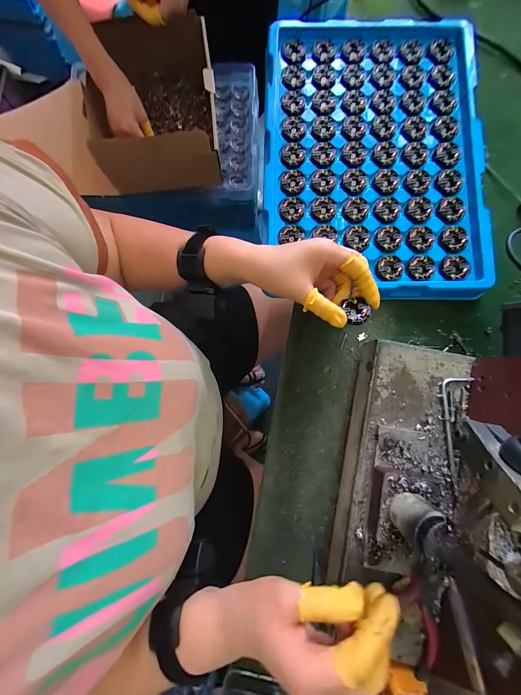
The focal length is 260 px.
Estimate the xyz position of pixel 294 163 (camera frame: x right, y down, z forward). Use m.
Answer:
(0.045, -0.242, 0.347)

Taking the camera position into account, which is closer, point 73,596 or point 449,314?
point 73,596

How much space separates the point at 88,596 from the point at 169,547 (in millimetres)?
63

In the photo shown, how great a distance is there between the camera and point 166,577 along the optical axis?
221 millimetres

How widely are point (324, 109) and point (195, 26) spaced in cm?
30.7

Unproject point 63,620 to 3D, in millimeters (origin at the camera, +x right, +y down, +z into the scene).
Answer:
(-122, 169, 163)

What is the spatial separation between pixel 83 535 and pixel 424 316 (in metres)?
0.40

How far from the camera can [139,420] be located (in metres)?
0.22

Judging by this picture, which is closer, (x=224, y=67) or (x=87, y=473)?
(x=87, y=473)

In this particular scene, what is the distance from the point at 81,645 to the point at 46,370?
0.18m

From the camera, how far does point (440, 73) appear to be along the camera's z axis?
0.36m

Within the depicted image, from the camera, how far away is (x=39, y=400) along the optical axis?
162 mm

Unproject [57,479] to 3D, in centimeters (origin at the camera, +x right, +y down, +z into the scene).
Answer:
(-12.9, 8.4, 16.8)

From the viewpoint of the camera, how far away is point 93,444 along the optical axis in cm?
18.9

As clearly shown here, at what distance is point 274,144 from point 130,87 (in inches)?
12.03

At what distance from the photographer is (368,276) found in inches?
10.30

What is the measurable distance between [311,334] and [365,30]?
42.7cm

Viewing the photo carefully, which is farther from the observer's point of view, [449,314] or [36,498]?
[449,314]

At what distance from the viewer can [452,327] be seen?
0.34m

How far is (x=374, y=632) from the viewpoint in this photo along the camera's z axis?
0.615 feet

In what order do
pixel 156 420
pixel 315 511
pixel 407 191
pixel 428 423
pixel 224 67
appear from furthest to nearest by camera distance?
1. pixel 224 67
2. pixel 407 191
3. pixel 315 511
4. pixel 428 423
5. pixel 156 420

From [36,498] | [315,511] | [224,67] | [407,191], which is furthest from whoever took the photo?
[224,67]

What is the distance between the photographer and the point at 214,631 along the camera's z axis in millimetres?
234
